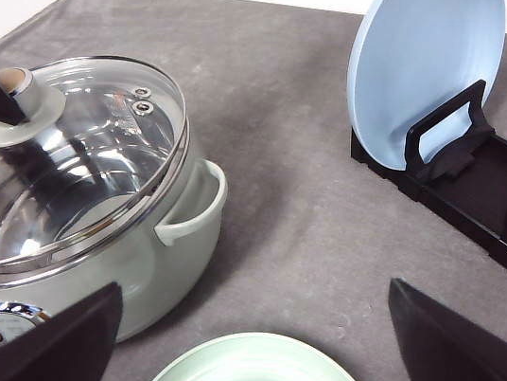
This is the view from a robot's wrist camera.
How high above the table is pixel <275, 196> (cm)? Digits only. 0.0
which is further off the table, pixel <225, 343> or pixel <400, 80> pixel <400, 80>
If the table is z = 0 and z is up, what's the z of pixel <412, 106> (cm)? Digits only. 6.2
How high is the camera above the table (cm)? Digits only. 36.0
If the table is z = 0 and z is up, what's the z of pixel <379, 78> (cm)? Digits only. 11.0
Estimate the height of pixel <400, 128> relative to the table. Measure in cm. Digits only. 5.1
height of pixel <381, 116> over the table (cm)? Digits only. 7.3
